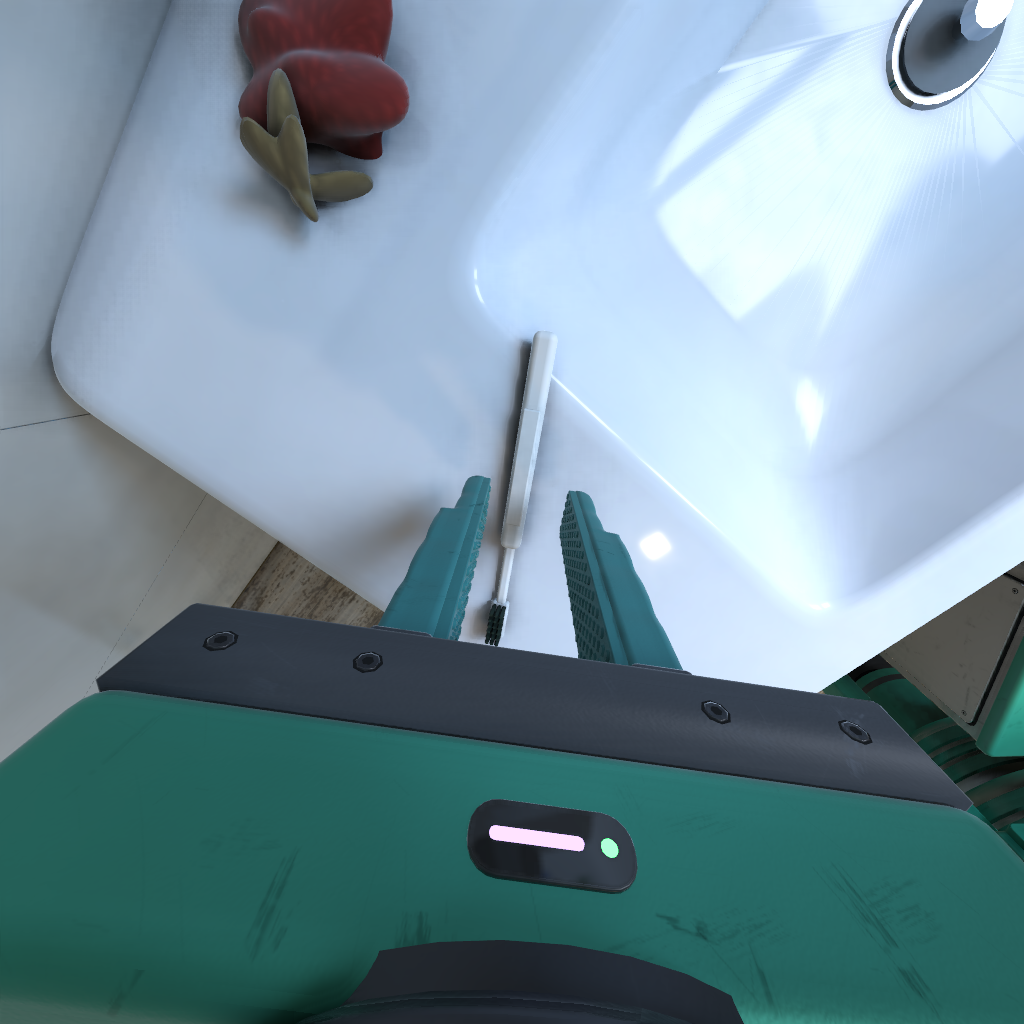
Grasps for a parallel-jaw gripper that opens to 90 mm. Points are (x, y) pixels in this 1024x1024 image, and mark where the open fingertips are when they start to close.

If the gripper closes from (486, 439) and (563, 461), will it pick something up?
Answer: Yes

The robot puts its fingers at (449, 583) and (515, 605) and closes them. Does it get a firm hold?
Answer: No

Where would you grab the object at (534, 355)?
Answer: [[487, 499], [546, 508]]

